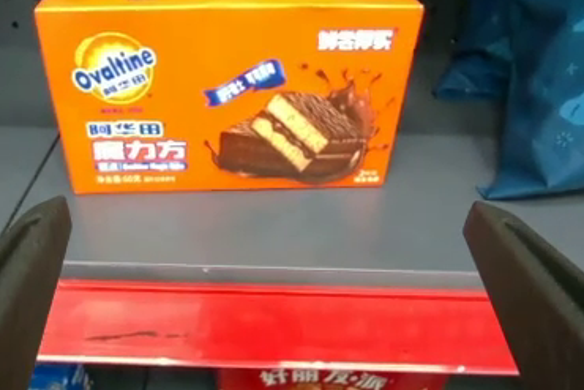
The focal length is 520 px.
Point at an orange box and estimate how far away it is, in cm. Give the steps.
Location: (228, 82)
Endpoints: (51, 89), (405, 87)
Size in the image = sqrt((405 - 51)^2 + (89 - 87)^2) = 354 px
Actual size ≈ 18.5 cm
Depth = focal length * actual size / size in the image = 520 * 18.5 / 354 = 27.2 cm
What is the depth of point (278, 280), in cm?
25.5
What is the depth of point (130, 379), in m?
0.69
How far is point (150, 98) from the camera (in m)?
0.26
